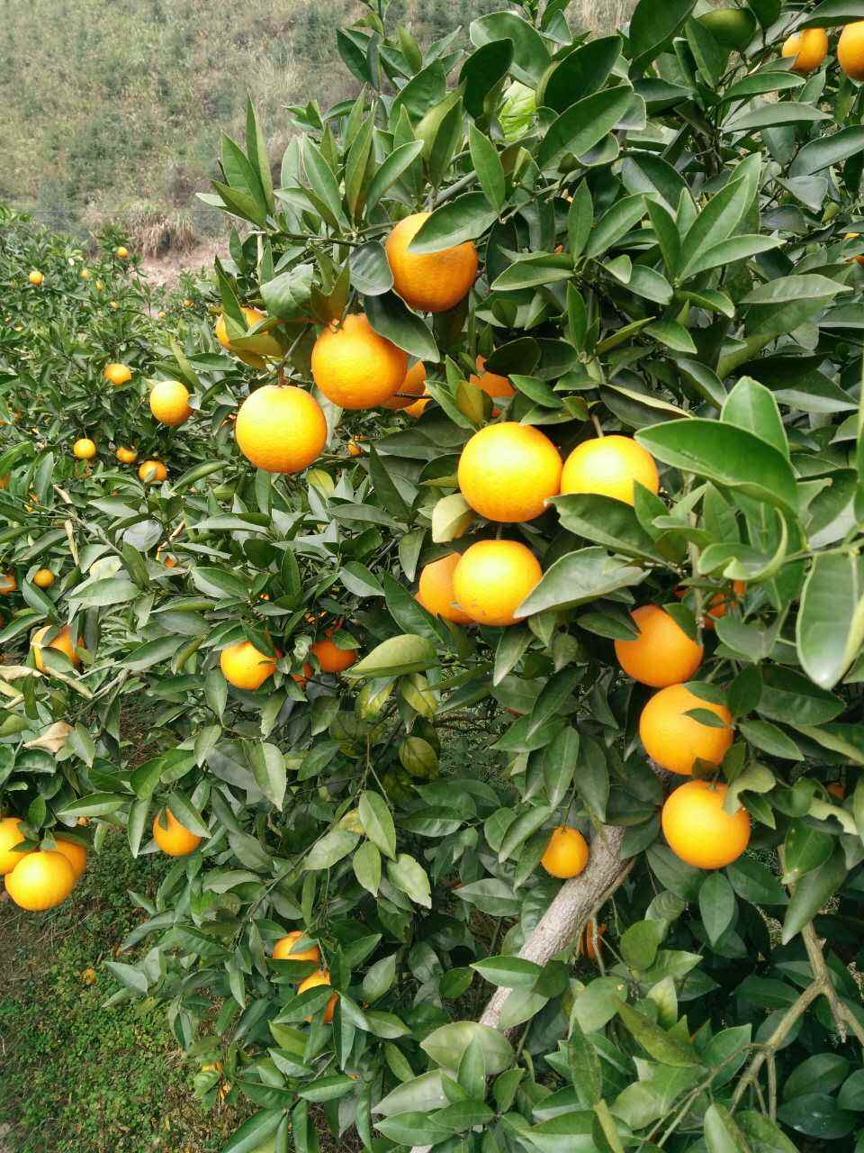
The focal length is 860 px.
Distance of the orange at (609, 468) from the lens in inches? Tell me briefly.
The orange at (609, 468) appears at a camera distance of 26.2 in.
Roughly how long would you say the orange at (609, 468) is in inches? Tell me briefly.
The longest visible dimension of the orange at (609, 468) is 2.8 in.
